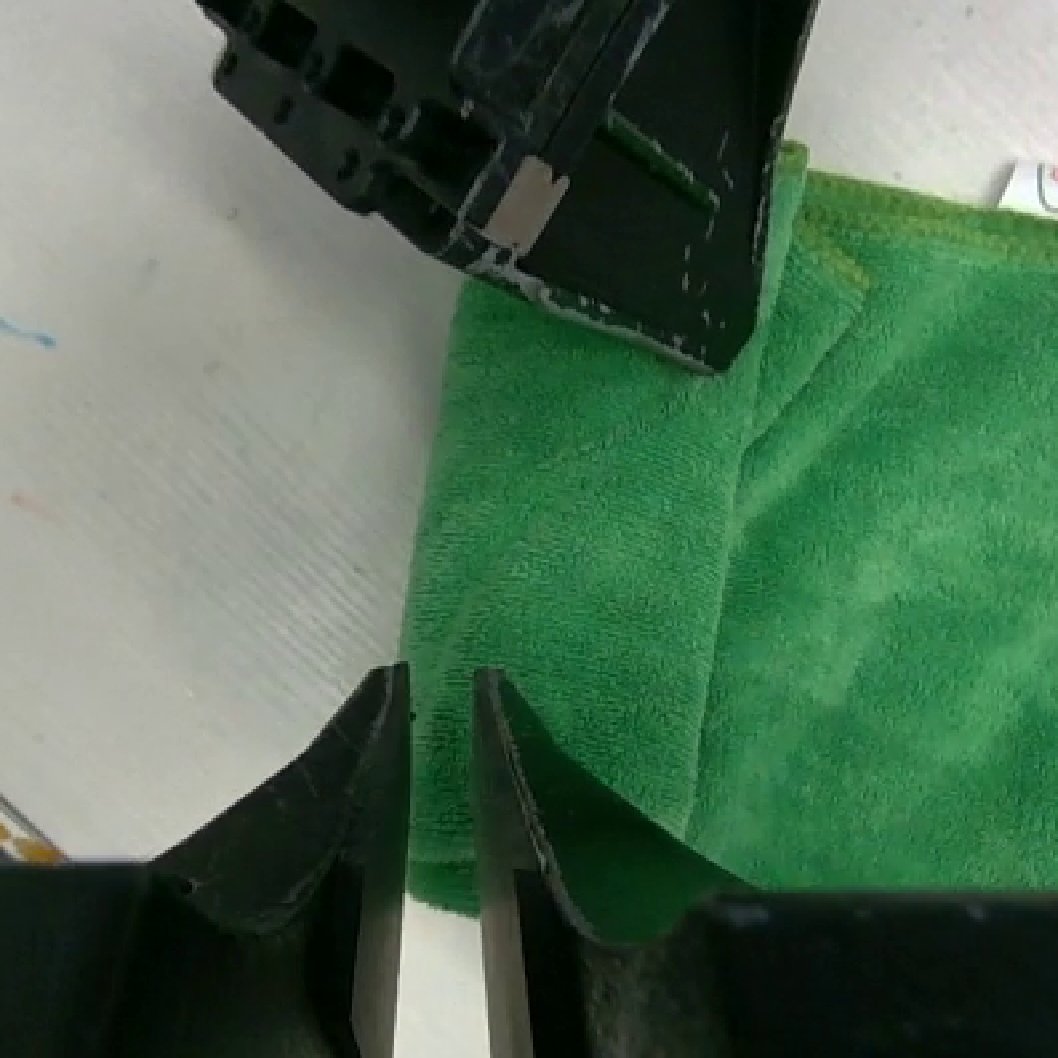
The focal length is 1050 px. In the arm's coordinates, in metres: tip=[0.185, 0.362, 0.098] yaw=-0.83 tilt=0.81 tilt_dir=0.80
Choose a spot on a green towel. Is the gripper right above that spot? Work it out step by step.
Green towel: pixel (843, 598)
Where the gripper would land: (451, 659)
Gap right in the picture ≈ 0.076 m
Gap up in the picture ≈ 0.008 m
Picture right, in the arm's axes = (cos(yaw), sin(yaw)) = (cos(-0.83), sin(-0.83)) = (0.675, -0.738)
Picture up, in the arm's axes = (-sin(yaw), cos(yaw)) = (0.738, 0.675)
Move = gap right × picture right + gap up × picture up = 0.076 × (0.675, -0.738) + 0.008 × (0.738, 0.675) = (0.057, -0.051) m
New position = tip + move = (0.185, 0.362) + (0.057, -0.051) = (0.242, 0.311) m
Distance to move = √(0.057² + (-0.051)²) = 0.076 m
Lined up (within 0.02 m)? 0.076 ≥ 0.02, so no
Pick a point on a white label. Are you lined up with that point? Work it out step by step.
White label: pixel (1040, 190)
Where the gripper would land: (451, 659)
Gap right in the picture ≈ 0.118 m
Gap up in the picture ≈ 0.092 m
Picture right, in the arm's axes = (cos(yaw), sin(yaw)) = (cos(-0.83), sin(-0.83)) = (0.675, -0.738)
Picture up, in the arm's axes = (-sin(yaw), cos(yaw)) = (0.738, 0.675)
Move = gap right × picture right + gap up × picture up = 0.118 × (0.675, -0.738) + 0.092 × (0.738, 0.675) = (0.148, -0.025) m
New position = tip + move = (0.185, 0.362) + (0.148, -0.025) = (0.333, 0.337) m
Distance to move = √(0.148² + (-0.025)²) = 0.150 m
Lined up (within 0.02 m)? 0.150 ≥ 0.02, so no
